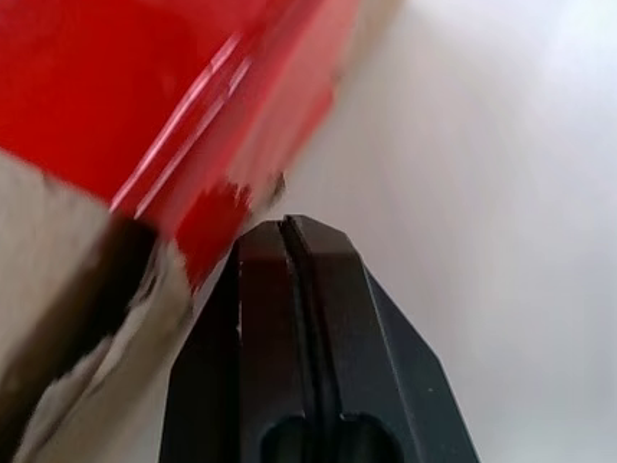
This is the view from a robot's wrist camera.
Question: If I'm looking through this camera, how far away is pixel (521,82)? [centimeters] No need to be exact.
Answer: 16

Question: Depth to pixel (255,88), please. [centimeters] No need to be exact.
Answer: 7

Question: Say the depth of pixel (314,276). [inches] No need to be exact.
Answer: 3

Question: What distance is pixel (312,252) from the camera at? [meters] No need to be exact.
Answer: 0.07

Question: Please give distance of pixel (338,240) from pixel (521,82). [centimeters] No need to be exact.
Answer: 11

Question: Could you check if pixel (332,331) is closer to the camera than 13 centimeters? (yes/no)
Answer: yes

